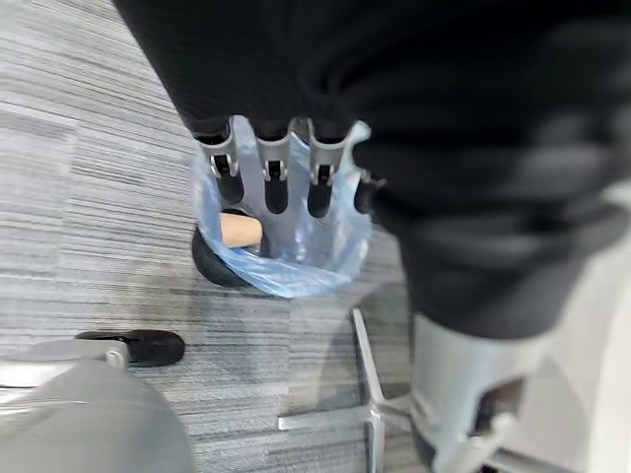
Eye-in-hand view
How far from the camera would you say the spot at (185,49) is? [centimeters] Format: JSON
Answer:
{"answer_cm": 6.8}
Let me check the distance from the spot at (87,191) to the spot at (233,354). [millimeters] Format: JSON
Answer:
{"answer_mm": 391}
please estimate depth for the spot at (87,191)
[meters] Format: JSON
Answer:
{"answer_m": 0.537}
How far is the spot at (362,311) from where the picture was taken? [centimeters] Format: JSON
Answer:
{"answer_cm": 74.9}
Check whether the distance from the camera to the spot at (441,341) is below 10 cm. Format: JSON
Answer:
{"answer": true}
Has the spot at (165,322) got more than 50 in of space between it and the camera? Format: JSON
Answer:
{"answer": false}
